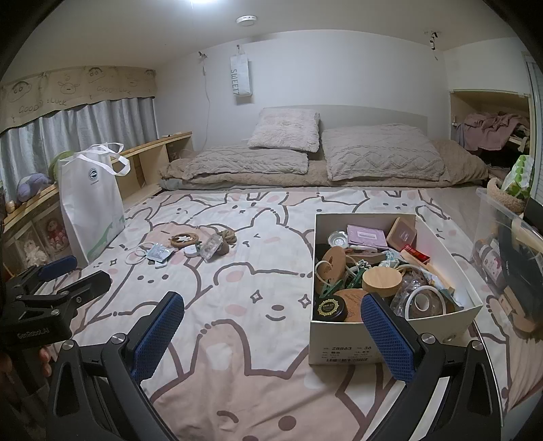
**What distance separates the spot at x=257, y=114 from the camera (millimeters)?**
1243 mm.

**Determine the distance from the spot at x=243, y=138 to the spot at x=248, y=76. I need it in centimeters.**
45.0 cm.

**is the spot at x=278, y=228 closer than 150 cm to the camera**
Yep.

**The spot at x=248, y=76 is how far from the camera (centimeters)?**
103.1 cm.

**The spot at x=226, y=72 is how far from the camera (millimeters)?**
1095 mm.

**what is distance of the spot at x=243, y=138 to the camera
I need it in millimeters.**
1348 mm.

